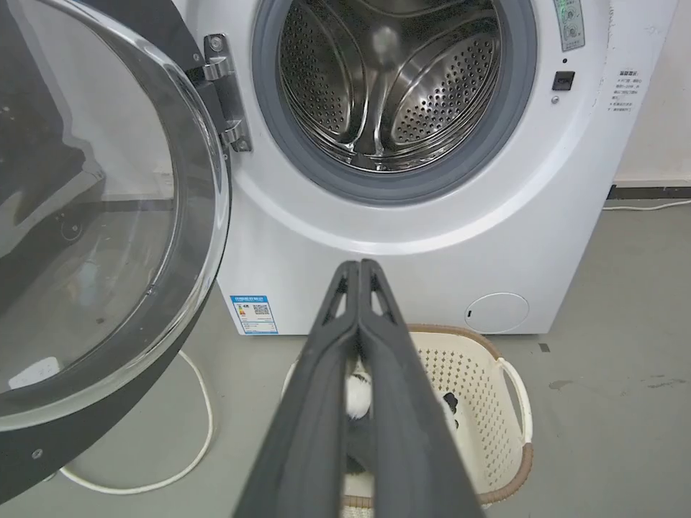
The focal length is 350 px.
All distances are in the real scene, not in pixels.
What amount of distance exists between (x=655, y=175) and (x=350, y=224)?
103.4cm

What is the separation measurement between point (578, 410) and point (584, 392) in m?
0.040

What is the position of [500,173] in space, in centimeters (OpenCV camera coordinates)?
(21.4, -11.9, 47.2)

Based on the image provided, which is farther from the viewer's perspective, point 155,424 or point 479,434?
point 155,424

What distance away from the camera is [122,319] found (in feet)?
1.123

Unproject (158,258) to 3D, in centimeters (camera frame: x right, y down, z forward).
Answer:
(-18.9, 0.0, 36.5)

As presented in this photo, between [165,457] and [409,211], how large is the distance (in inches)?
21.77

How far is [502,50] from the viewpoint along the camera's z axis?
1.262ft

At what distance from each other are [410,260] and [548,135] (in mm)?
261

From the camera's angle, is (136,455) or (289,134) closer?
(289,134)

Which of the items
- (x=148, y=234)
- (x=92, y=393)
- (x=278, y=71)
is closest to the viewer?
(x=92, y=393)

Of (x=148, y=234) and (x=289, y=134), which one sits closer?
(x=148, y=234)

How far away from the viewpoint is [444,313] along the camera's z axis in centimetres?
63.3

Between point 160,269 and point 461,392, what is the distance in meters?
0.469

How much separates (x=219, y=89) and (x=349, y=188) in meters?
0.207

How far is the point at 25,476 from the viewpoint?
0.305 metres

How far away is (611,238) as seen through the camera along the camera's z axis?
894 millimetres

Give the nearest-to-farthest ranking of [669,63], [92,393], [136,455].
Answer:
[92,393]
[136,455]
[669,63]

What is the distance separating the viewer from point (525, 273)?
0.558 m

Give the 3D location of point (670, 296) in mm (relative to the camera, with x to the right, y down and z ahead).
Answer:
(727, 84, 727)

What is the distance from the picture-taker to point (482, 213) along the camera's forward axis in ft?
1.676

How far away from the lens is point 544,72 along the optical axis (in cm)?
38.9

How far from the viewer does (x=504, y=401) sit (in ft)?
1.507
